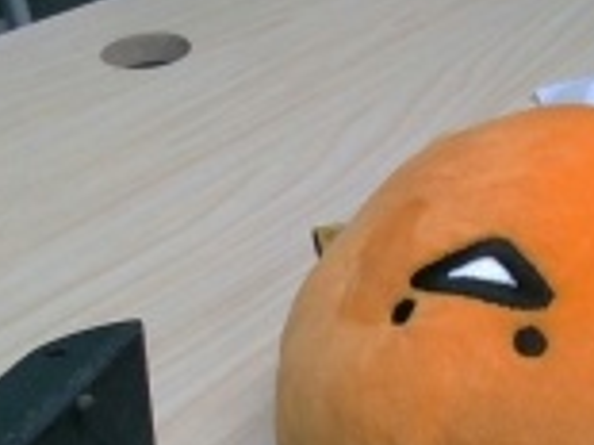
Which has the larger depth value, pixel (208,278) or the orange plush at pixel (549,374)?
pixel (208,278)

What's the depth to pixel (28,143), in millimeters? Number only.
419

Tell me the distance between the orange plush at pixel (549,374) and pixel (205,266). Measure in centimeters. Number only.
20.6

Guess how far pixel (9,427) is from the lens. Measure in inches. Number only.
2.9

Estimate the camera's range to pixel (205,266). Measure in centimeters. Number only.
33.2

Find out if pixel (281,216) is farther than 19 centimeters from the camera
yes

